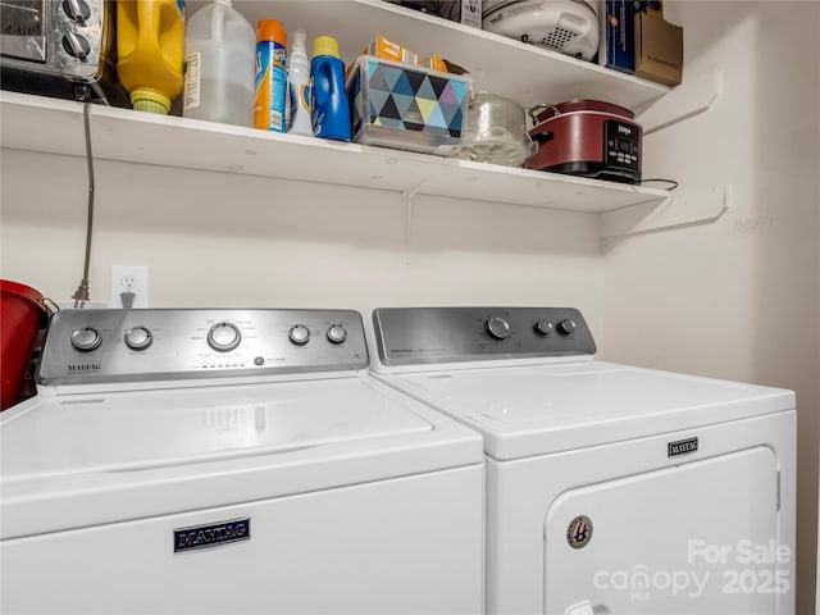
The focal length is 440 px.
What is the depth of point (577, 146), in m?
1.32
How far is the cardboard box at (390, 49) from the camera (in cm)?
101.0
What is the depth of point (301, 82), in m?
1.04
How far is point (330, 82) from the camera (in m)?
1.01
